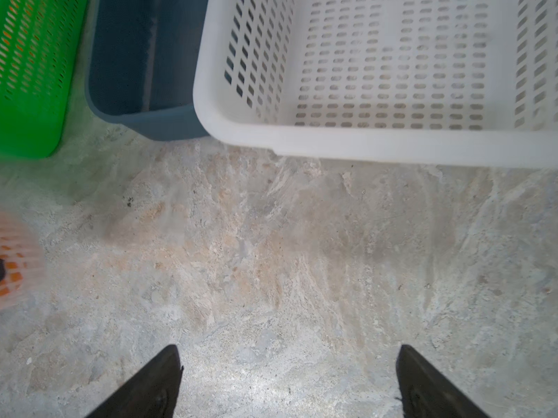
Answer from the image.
[request] tool tip to the white basket at (464, 82), distance please
No need to be exact. Tell me briefly.
[reply] It's 265 mm.
